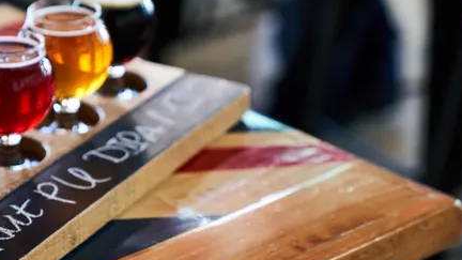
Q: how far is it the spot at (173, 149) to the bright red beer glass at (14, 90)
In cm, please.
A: 12.7 centimeters
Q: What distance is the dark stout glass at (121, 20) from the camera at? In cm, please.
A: 124.7 centimeters
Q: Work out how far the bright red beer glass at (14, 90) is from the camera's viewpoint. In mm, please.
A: 1107 millimeters
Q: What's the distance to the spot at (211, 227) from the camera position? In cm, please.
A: 109.0 centimeters
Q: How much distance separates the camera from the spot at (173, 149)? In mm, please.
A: 1155 millimeters
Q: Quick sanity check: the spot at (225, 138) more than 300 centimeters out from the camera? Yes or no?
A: No
